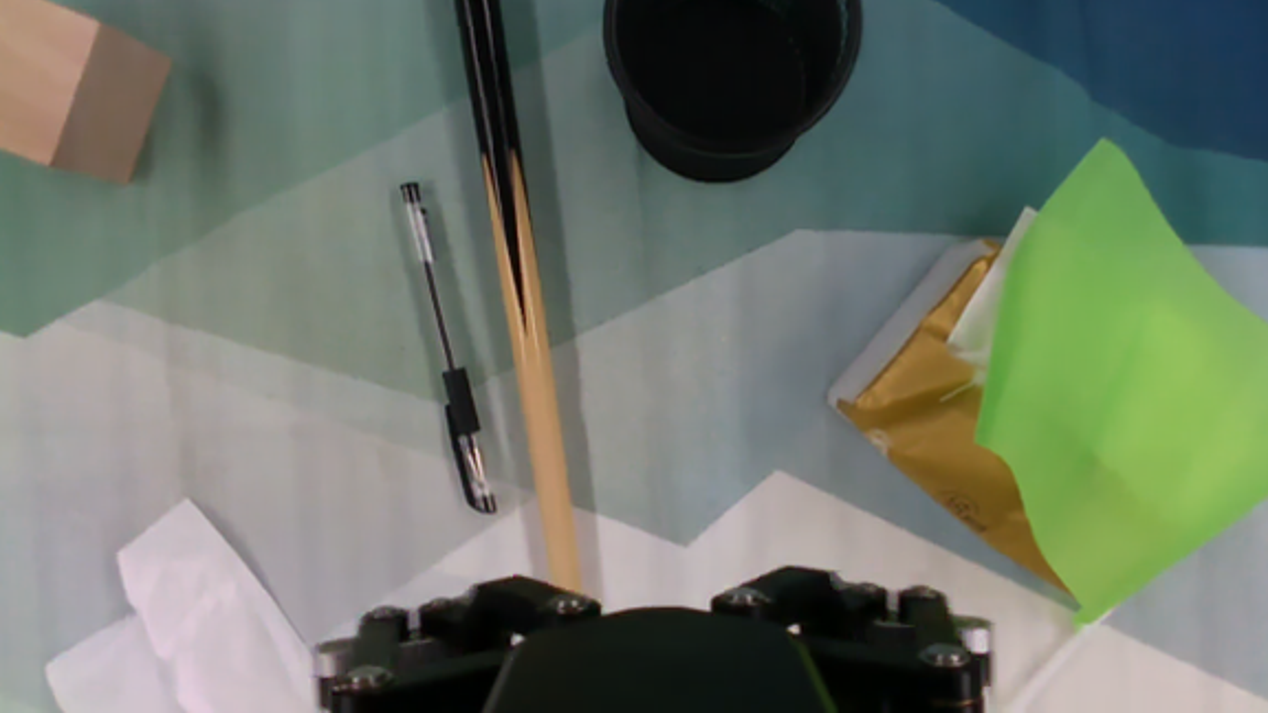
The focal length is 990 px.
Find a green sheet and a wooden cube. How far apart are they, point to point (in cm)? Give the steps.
Green sheet: pixel (1161, 408), depth ≈ 39.2 cm
Wooden cube: pixel (53, 78), depth ≈ 38.2 cm
Offset across the image ≈ 44.8 cm
Depth offset = 39.2 - 38.2 = 1.0 cm
Distance = √(offset across the image² + depth offset²) = √(44.8² + 1.0²) = 44.8 cm
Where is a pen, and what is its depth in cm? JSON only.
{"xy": [461, 408], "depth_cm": 43.8}
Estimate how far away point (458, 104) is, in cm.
44.3
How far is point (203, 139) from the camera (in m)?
0.44
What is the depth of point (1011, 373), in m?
0.37
